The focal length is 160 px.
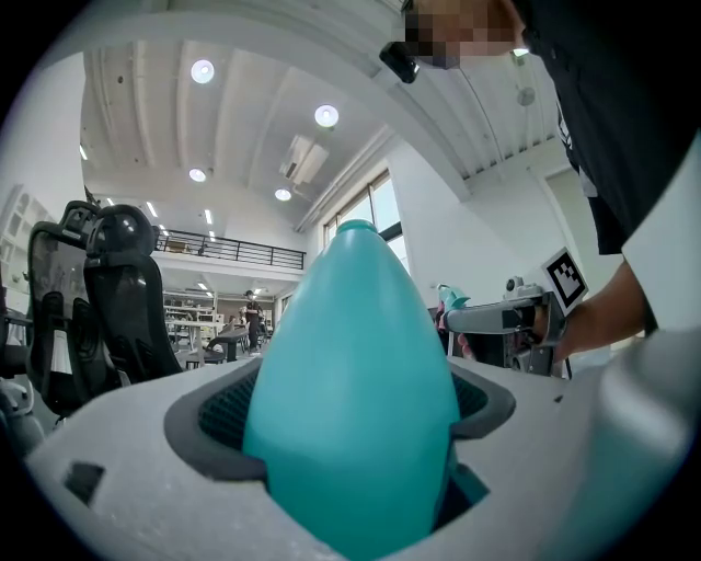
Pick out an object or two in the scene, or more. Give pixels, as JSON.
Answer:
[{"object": "bottle", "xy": [351, 416]}]

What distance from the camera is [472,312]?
0.155 meters

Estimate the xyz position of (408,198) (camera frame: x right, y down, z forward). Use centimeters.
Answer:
(108.5, -156.6, 290.0)

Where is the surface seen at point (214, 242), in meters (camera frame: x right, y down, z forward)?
(-4.376, -1.199, 4.320)

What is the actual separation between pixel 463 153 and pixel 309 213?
482.3 centimetres

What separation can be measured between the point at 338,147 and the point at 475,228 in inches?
157.94

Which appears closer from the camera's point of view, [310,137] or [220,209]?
[310,137]

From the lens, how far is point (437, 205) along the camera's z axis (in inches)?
96.11

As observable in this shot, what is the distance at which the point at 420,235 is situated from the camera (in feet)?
8.852

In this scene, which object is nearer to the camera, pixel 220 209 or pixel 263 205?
pixel 220 209

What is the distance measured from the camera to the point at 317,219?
5607 mm

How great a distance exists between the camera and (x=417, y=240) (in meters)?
2.727

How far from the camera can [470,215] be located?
203.7cm

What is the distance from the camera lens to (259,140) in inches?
128.96

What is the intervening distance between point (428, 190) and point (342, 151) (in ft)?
9.525

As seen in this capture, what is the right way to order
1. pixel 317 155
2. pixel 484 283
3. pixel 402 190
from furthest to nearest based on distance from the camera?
pixel 317 155
pixel 402 190
pixel 484 283

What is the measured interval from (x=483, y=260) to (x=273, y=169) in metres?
5.781

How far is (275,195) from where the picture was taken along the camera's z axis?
480.2 cm
